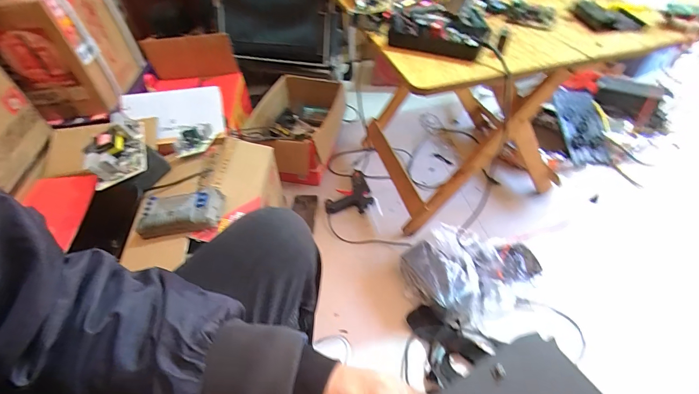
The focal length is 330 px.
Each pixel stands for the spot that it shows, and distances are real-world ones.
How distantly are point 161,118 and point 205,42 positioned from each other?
31.2 cm

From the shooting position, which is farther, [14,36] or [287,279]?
[14,36]

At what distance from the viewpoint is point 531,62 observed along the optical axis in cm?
55.6

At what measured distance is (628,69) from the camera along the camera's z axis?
1.47 m

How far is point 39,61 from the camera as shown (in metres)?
0.79

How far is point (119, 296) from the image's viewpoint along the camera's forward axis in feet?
0.91

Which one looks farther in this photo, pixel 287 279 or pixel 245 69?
pixel 245 69

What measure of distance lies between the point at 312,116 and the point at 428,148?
46.7 cm

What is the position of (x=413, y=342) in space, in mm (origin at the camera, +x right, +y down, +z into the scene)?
(155, 350, 802)

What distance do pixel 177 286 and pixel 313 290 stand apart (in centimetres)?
15.4

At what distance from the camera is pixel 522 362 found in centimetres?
25.6

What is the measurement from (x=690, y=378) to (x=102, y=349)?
116.4cm

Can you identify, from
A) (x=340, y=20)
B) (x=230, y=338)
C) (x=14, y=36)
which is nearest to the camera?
(x=230, y=338)

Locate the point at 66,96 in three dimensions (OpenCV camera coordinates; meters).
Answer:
(-0.733, -0.261, 0.860)

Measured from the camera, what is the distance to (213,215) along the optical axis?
655 mm

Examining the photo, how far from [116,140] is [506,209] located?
42.72 inches

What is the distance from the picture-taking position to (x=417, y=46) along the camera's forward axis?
61.8 cm

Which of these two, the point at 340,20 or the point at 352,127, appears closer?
the point at 340,20

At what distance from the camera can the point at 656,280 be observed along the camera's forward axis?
0.95 m

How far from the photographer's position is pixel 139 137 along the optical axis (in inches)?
29.88

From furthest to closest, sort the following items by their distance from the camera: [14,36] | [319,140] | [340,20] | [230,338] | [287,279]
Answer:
1. [319,140]
2. [340,20]
3. [14,36]
4. [287,279]
5. [230,338]

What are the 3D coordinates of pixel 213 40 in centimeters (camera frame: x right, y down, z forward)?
(-42.3, -48.5, 102.9)

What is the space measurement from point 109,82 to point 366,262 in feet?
2.79
